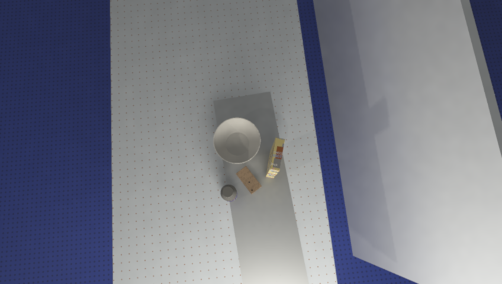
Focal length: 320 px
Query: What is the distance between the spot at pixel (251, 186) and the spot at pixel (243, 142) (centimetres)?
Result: 15.1 centimetres
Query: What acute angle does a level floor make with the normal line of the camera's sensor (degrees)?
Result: 78°
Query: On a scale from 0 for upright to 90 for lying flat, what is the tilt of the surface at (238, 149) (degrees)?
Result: 90°
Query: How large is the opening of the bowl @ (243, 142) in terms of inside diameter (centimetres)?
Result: 14.6 centimetres
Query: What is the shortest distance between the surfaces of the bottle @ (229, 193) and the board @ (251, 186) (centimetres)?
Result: 3.0 centimetres
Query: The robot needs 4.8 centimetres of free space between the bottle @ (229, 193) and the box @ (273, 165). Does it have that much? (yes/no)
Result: yes
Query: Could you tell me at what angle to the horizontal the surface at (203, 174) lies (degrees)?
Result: 0°
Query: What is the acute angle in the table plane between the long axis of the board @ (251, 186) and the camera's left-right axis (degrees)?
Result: 52°
